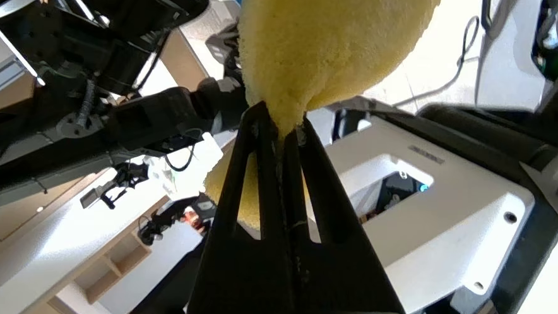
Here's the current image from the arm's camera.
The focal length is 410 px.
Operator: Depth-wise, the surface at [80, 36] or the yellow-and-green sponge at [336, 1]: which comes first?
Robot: the yellow-and-green sponge at [336, 1]
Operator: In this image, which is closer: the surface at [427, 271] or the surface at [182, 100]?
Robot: the surface at [427, 271]
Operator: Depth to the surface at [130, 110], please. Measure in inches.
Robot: 22.1 inches
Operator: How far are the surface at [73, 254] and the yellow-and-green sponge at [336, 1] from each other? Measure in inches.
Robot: 163.9 inches
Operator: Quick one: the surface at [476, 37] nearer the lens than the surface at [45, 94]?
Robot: no
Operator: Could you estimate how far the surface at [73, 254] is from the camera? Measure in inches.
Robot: 144.4 inches
